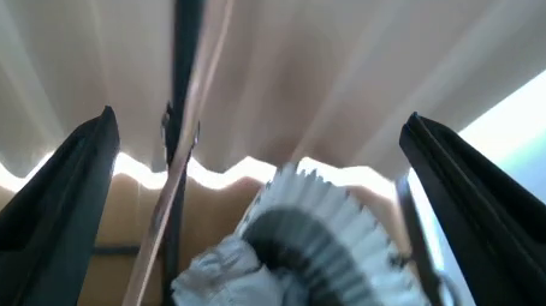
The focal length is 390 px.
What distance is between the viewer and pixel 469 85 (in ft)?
3.022

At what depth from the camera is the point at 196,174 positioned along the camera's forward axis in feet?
3.586

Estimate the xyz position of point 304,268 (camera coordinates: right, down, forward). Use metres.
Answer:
(0.070, 0.262, 0.908)

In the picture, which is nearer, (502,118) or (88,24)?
(88,24)

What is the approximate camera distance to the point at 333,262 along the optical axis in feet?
2.695

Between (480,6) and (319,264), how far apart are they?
1.961 feet

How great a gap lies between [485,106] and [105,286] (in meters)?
0.962

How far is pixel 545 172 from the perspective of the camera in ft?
2.699

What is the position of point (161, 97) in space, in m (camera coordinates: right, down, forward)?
(-0.248, -0.123, 0.849)

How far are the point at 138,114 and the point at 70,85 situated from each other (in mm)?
184

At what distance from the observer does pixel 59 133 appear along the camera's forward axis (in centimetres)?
89.2

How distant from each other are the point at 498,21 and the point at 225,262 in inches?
26.99

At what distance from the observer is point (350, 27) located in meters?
0.773

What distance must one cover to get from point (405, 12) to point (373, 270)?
476 millimetres

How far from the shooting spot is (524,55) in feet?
2.671

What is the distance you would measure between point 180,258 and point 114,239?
0.572 feet

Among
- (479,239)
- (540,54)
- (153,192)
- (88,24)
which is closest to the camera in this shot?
(479,239)

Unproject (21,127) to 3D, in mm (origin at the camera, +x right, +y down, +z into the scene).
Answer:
(-566, -56, 823)

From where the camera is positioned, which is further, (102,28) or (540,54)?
(540,54)

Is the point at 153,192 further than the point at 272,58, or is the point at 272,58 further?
the point at 153,192

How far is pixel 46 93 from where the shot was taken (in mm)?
751

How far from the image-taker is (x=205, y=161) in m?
1.102

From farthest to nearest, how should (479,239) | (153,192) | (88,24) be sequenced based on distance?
(153,192) > (88,24) > (479,239)
